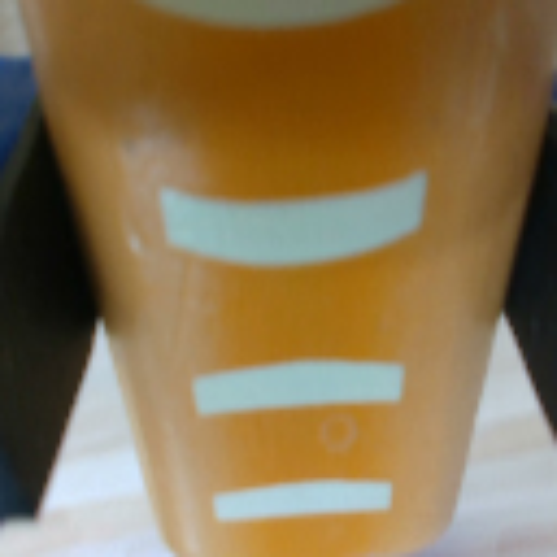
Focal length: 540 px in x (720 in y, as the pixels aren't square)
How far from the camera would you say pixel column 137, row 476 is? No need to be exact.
Around 37cm.
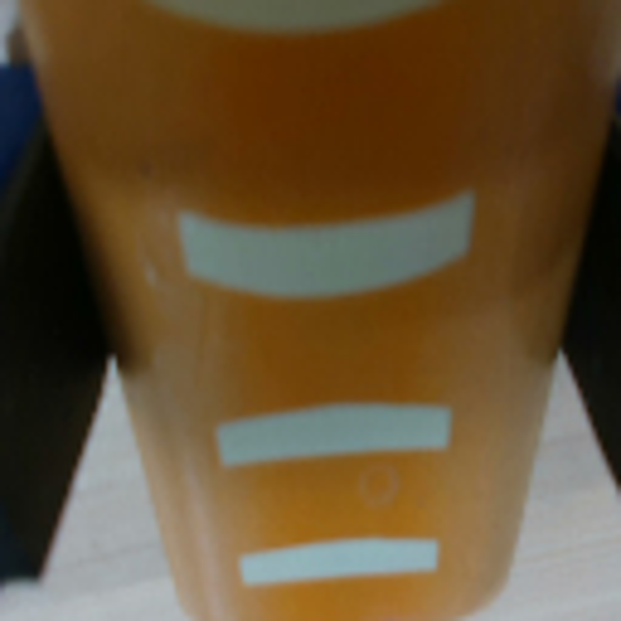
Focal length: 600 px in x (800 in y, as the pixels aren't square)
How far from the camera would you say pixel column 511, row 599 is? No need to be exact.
Around 11cm.
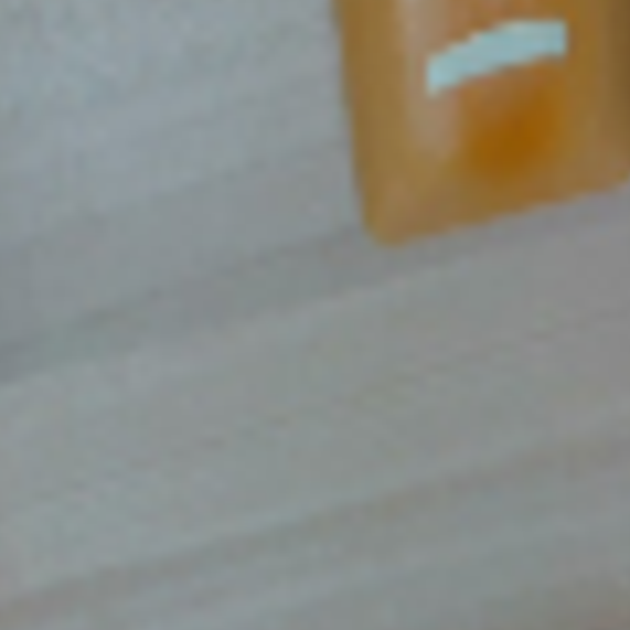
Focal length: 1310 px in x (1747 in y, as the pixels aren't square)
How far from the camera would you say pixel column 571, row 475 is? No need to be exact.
Around 26cm.
